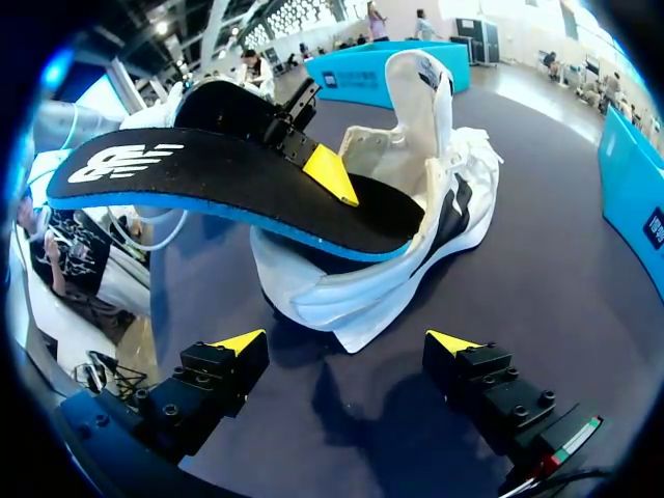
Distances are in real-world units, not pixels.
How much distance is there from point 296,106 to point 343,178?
85mm

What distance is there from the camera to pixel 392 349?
0.168 m

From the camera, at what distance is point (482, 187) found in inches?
6.66

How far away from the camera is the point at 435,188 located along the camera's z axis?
0.360ft

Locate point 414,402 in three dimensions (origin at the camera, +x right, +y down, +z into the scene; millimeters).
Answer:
(54, 117, 140)

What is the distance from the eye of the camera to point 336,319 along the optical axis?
134mm

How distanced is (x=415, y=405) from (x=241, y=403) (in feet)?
0.436

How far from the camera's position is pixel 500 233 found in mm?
192

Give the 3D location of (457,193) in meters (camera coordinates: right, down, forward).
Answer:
(0.088, -0.049, 0.154)

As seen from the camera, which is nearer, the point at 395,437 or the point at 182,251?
the point at 395,437

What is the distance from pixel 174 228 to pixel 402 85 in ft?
1.720

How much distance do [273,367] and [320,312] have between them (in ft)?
0.371

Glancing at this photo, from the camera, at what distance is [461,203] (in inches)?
6.17

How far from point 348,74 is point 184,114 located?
0.460 metres

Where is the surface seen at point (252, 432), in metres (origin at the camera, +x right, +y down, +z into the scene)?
(-0.094, 0.177, 0.149)

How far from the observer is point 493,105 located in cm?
33.9

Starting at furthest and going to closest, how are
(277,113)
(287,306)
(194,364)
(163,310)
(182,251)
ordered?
1. (182,251)
2. (163,310)
3. (277,113)
4. (287,306)
5. (194,364)

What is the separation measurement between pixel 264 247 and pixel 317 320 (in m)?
0.053

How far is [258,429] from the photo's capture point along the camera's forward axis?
150 millimetres

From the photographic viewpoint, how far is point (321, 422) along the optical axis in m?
0.146

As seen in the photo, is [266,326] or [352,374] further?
[266,326]

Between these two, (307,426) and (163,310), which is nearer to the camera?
(307,426)

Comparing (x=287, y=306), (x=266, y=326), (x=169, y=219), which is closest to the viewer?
(x=287, y=306)
